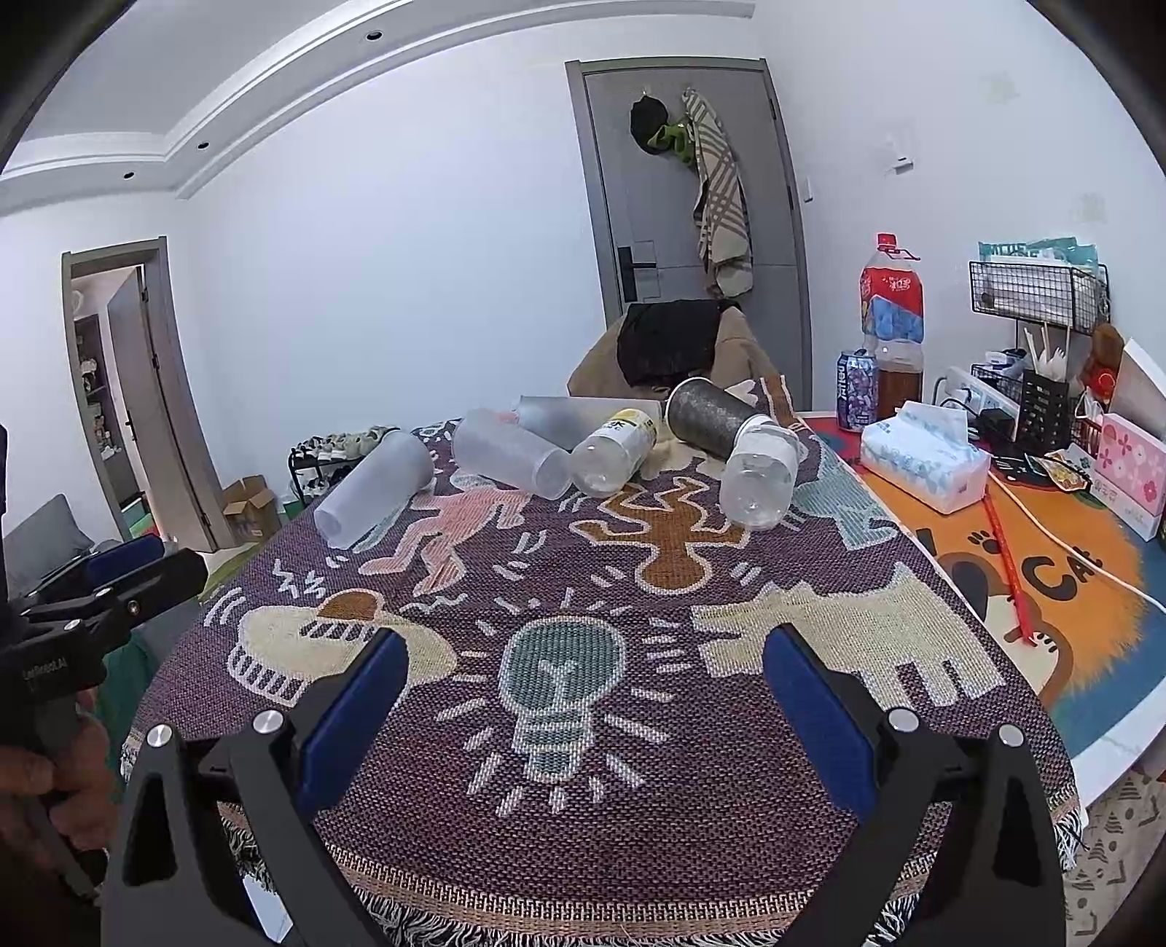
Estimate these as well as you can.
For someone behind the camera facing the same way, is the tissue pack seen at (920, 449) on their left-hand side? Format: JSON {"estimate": "no"}
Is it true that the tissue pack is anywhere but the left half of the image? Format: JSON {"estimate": "yes"}
